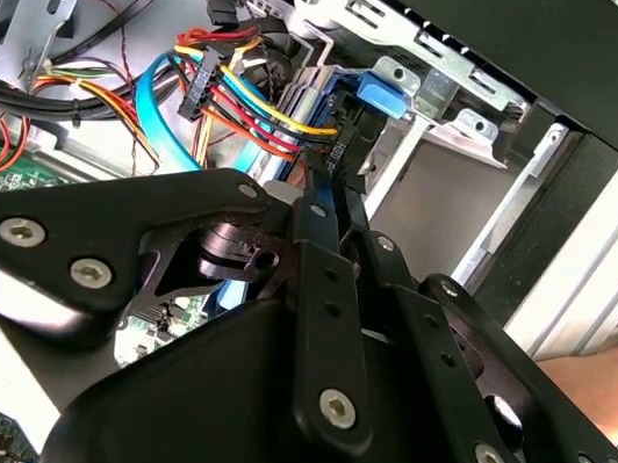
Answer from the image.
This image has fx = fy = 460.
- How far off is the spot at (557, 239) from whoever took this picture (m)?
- 0.168 metres
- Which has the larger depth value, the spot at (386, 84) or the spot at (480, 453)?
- the spot at (386, 84)
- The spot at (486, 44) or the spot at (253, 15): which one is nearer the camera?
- the spot at (486, 44)
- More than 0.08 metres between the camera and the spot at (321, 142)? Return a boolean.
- true
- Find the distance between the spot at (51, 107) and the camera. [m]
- 0.230 metres
